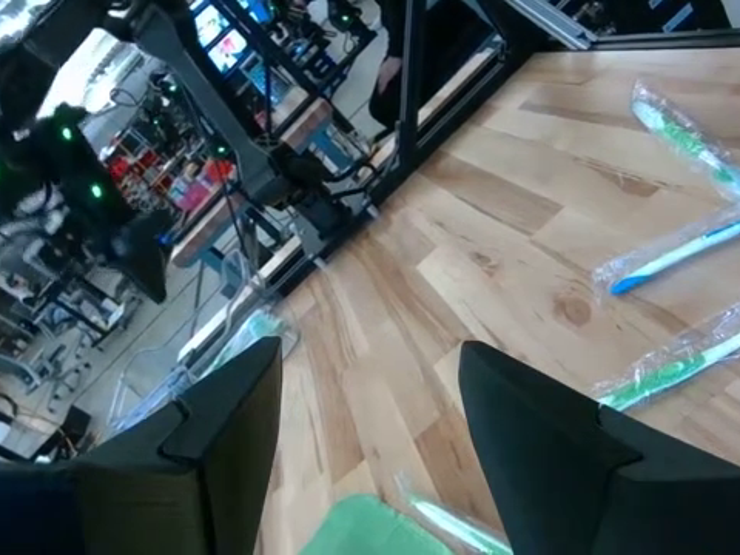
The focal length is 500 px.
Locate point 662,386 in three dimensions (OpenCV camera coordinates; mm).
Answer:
(161, 60, 286)

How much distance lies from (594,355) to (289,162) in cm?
47.9

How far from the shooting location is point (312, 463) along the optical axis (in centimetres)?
45.4

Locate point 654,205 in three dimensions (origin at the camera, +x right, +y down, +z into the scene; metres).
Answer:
(0.207, -0.052, 0.377)

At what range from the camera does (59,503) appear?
34 millimetres

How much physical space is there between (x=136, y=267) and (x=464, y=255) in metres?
0.332

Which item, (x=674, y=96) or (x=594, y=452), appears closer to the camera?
(x=594, y=452)

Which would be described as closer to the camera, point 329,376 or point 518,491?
point 518,491

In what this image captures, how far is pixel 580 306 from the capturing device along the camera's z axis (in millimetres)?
366

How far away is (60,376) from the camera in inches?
179.76

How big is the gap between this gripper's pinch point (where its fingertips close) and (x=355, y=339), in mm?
434

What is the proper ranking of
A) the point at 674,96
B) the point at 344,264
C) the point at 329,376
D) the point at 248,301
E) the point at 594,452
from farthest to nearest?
the point at 248,301 → the point at 344,264 → the point at 329,376 → the point at 674,96 → the point at 594,452

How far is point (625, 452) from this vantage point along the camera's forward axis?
6.3 cm

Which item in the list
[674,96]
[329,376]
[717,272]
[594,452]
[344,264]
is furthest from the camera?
[344,264]

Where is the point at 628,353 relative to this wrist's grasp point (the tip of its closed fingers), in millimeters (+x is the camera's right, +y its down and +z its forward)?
(155, 27, 206)

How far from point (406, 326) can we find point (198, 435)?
1.425ft

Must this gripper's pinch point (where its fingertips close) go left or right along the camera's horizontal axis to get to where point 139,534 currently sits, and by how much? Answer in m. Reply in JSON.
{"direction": "left", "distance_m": 0.020}

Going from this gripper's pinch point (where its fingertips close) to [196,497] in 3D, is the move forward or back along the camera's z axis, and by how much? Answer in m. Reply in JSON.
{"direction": "back", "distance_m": 0.061}

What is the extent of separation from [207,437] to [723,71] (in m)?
0.504

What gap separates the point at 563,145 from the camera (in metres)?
0.509

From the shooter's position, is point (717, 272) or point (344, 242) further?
point (344, 242)

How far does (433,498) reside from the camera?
0.342 meters

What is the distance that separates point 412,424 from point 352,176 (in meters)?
0.481

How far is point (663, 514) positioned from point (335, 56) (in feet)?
7.596

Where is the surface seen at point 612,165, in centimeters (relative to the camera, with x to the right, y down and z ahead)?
(20.6, -9.5, 43.9)

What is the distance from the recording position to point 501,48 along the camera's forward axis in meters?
0.705

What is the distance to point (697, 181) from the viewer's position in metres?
0.365
